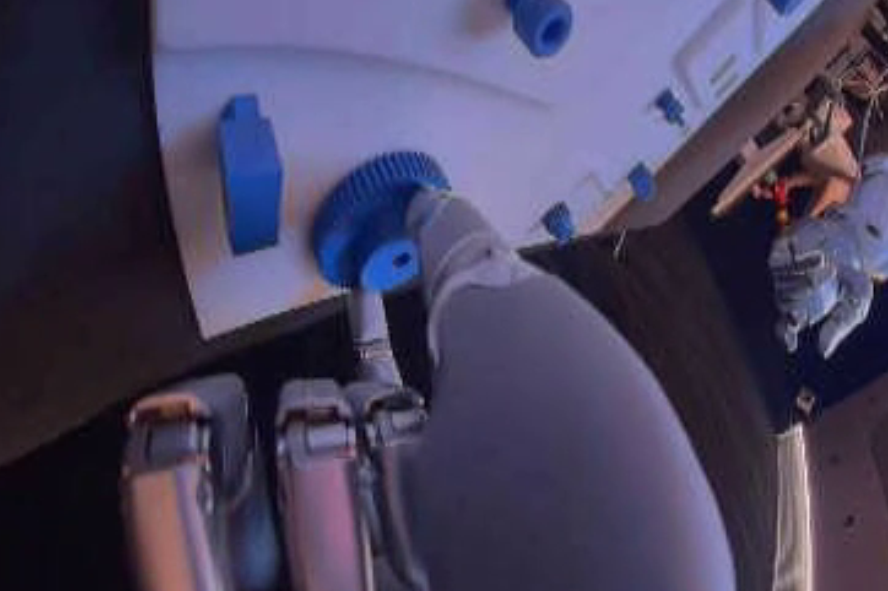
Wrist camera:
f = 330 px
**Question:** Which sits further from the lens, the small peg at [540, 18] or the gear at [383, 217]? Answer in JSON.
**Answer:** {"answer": "gear"}

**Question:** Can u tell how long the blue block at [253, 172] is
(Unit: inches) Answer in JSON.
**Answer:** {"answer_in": 1.2}

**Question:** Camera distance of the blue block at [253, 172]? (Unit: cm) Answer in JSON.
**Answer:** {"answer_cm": 5.4}

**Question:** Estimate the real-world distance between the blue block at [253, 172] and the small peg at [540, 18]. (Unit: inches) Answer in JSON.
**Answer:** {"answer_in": 2.6}

